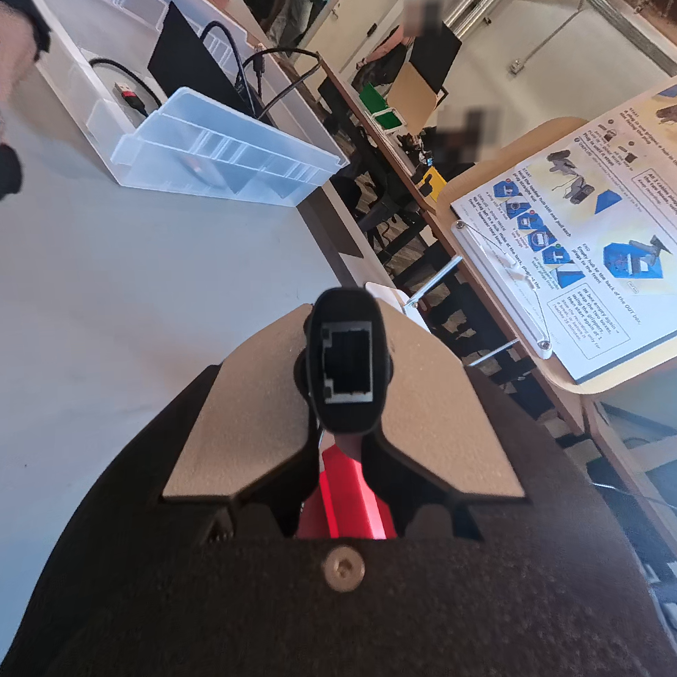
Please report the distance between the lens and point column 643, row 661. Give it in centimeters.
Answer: Approximately 4.5 cm.
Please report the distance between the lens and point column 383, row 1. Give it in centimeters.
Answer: Approximately 419.5 cm.
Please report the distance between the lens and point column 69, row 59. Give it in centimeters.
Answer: Approximately 24.4 cm.
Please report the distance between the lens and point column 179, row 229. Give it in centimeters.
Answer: Approximately 30.1 cm.
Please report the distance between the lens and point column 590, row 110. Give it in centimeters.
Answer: Approximately 361.1 cm.
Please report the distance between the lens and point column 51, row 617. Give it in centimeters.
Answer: Approximately 5.0 cm.
